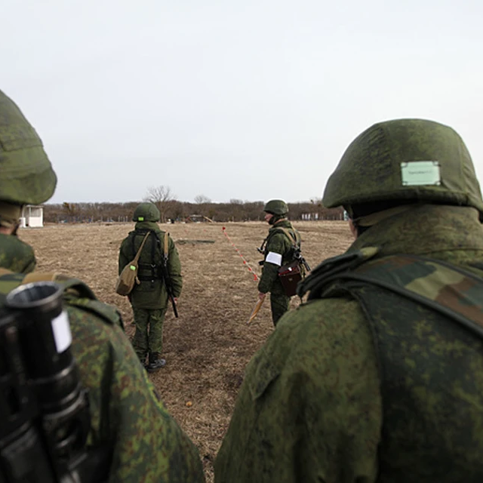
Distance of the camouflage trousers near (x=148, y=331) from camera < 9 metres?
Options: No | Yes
Yes
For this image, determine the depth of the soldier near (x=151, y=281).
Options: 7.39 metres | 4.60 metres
4.60 metres
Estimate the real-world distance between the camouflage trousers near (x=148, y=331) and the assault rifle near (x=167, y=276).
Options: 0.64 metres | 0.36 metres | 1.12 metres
0.64 metres
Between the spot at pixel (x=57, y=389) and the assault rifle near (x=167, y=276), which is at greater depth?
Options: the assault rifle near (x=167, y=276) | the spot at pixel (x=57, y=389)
the assault rifle near (x=167, y=276)
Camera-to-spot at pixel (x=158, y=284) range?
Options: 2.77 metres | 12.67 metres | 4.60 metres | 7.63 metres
4.60 metres
